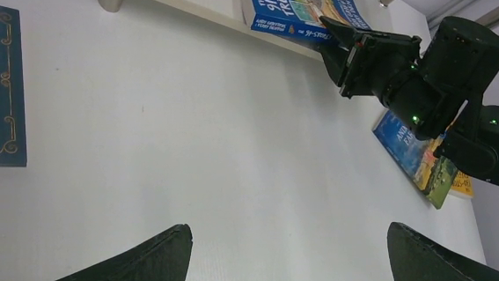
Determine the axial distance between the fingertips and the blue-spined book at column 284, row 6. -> 37 centimetres
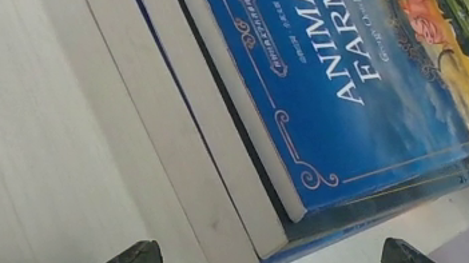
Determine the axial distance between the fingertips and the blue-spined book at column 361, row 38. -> 12 centimetres
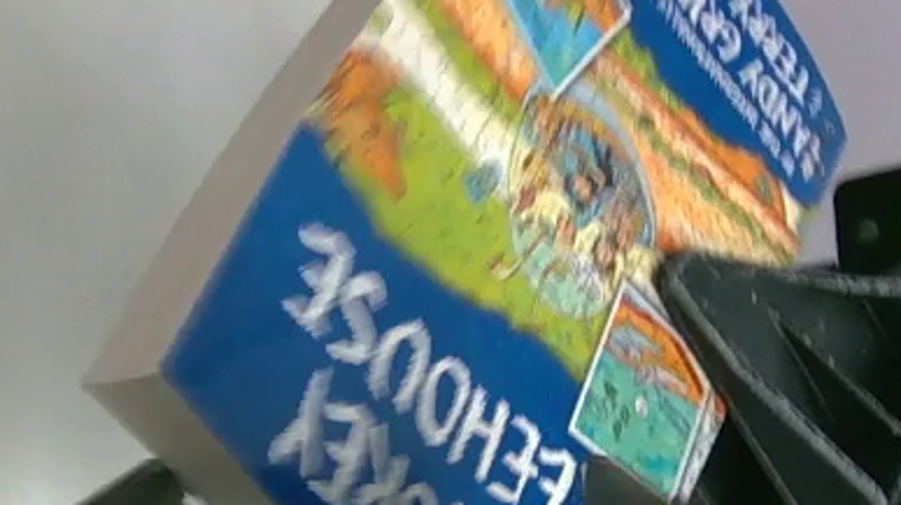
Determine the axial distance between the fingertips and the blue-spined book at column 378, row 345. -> 2 centimetres
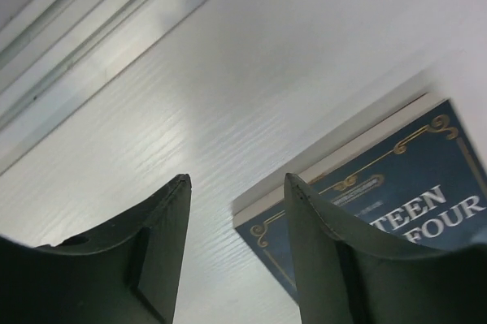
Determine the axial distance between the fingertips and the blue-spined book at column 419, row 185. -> 2 centimetres
